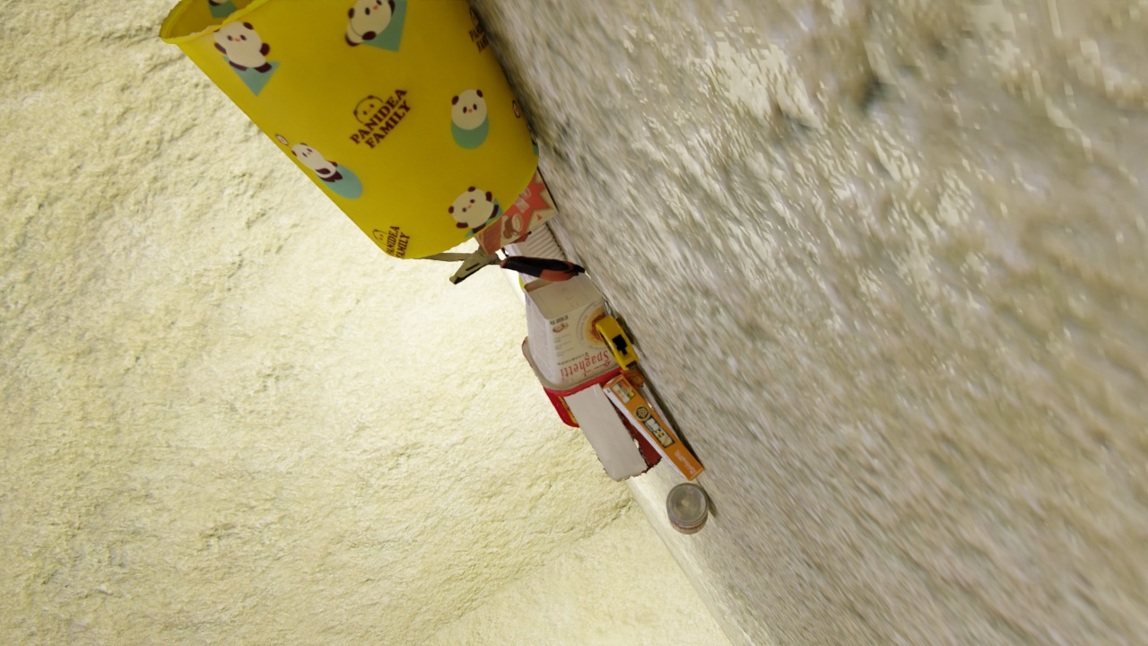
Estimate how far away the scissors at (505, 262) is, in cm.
93.6
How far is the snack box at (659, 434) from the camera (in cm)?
102.5
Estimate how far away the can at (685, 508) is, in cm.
115.7
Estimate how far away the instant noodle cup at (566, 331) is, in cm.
100.3
